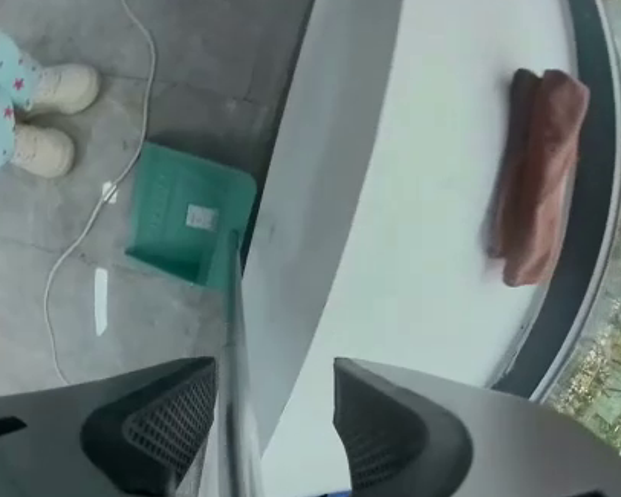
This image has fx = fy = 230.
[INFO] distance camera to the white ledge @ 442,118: 0.11 meters
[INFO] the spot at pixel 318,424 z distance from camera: 0.16 meters
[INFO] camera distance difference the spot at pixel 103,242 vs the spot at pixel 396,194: 0.26 meters
